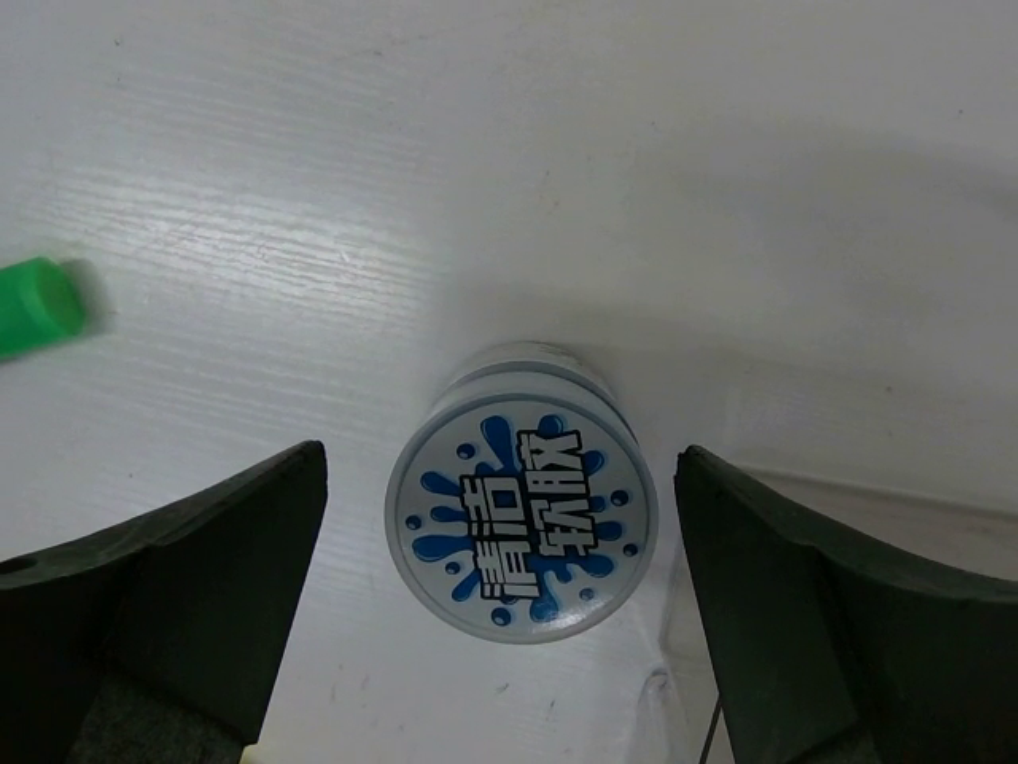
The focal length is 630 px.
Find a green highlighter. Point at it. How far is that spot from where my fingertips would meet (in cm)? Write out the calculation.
Where the fingertips would meet: pixel (498, 457), depth ≈ 14.9 cm
Green highlighter: pixel (40, 301), depth ≈ 19.0 cm
Ahead = object depth - fingertip depth = 19.0 - 14.9 = 4.1 cm
Right of the fingertips ≈ -14.2 cm
Down from the fingertips ≈ -4.2 cm
Total distance = sqrt(ahead^2 + right^2 + down^2) = sqrt(4.1^2 + (-14.2)^2 + (-4.2)^2) = 15.4 cm
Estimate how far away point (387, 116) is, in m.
0.192
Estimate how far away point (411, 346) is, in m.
0.206
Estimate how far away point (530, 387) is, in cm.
14.0
